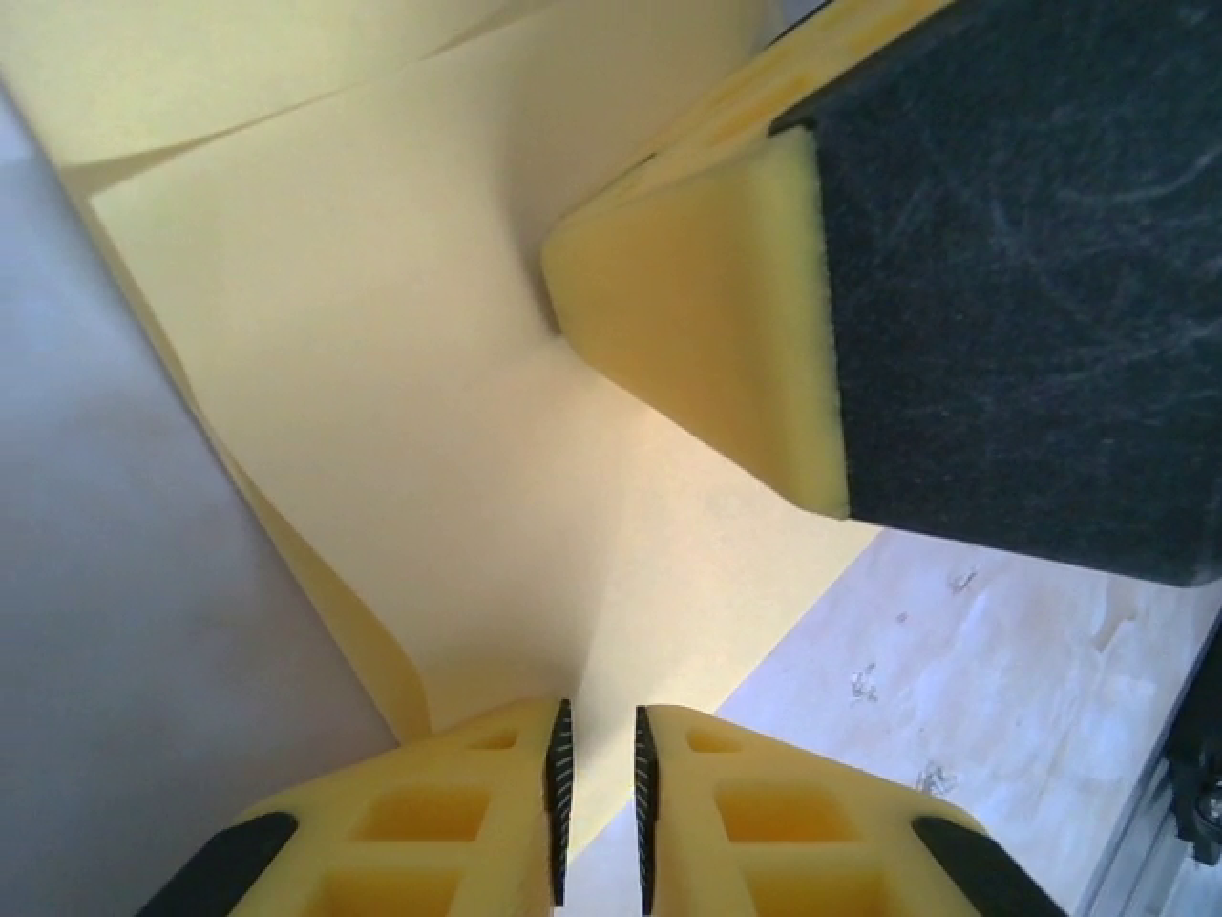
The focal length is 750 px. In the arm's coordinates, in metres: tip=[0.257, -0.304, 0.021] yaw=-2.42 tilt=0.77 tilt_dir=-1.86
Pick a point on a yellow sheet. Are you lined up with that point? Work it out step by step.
Yellow sheet: pixel (325, 262)
Where the gripper would land if lowered vertically: (571, 721)
Gap right in the picture ≈ -0.031 m
Gap up in the picture ≈ 0.055 m
Picture right, in the arm's axes = (cos(yaw), sin(yaw)) = (cos(-2.42), sin(-2.42)) = (-0.751, -0.661)
Picture up, in the arm's axes = (-sin(yaw), cos(yaw)) = (0.661, -0.751)
Move = gap right × picture right + gap up × picture up = -0.031 × (-0.751, -0.661) + 0.055 × (0.661, -0.751) = (0.060, -0.021) m
Target = tip + move = (0.257, -0.304) + (0.060, -0.021) = (0.317, -0.325) m
Length of the move = √(0.060² + (-0.021)²) = 0.064 m
Lined up (within 0.02 m)? 0.064 ≥ 0.02, so no
